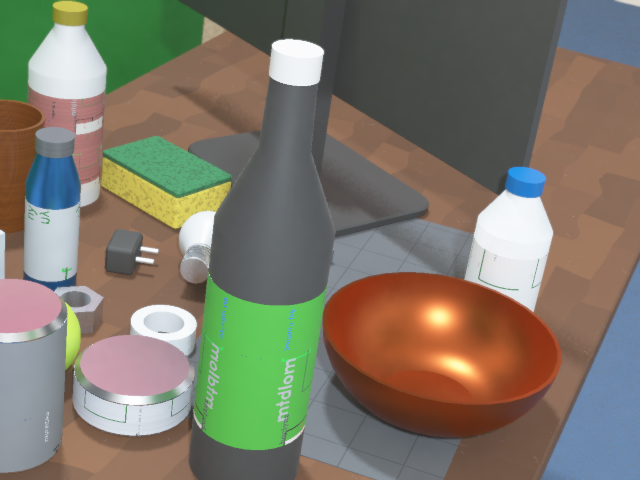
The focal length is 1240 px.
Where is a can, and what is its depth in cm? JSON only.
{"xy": [133, 385], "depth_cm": 86.0}
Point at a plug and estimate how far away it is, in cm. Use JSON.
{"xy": [126, 252], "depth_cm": 104.8}
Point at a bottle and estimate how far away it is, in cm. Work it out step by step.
Location: (52, 211)
Edge pixels: (25, 208), (79, 210)
Apparent size = sqrt((79 - 25)**2 + (210 - 208)**2) = 54 px
Real size ~ 4.2 cm
Distance = focal length * real size / apparent size = 1240 * 4.2 / 54 = 96.4 cm
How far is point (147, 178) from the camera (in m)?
1.148
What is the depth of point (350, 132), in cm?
140.2
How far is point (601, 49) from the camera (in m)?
4.662
